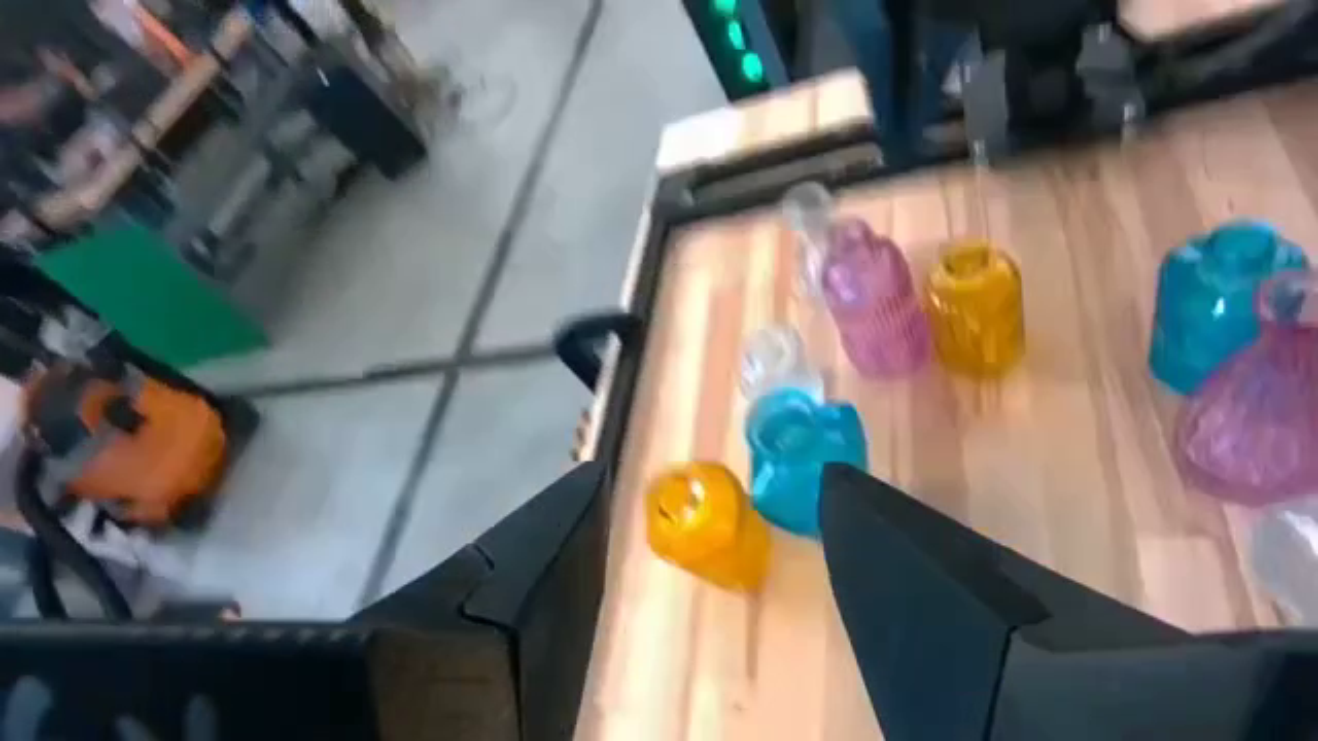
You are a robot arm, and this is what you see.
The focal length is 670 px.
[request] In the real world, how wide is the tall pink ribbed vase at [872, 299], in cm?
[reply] 5.9 cm
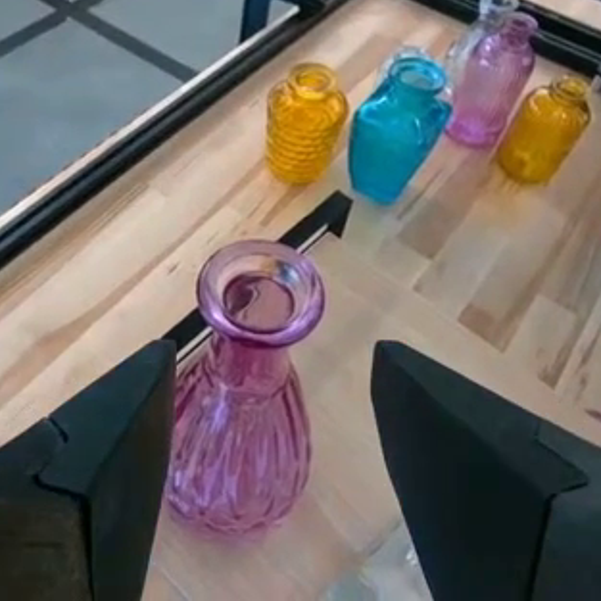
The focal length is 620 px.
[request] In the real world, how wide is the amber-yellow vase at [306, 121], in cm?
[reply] 6.6 cm
